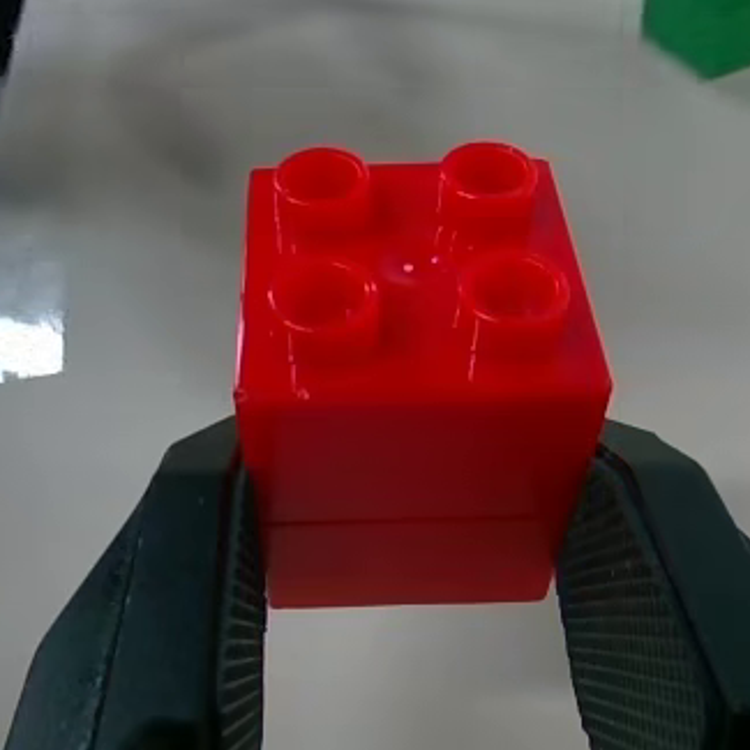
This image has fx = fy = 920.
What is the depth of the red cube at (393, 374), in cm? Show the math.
Real span ≈ 3.0 cm
Opposite edges: (235, 379), (604, 369)
Span in the image = √((604 − 235)² + (379 − 369)²) = 369 px
Distance = focal length × real span / span in the image = 920 × 3.0 / 369 = 7.5 cm
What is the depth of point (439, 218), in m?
0.084
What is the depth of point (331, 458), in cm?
8.0
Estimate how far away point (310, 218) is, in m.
0.082
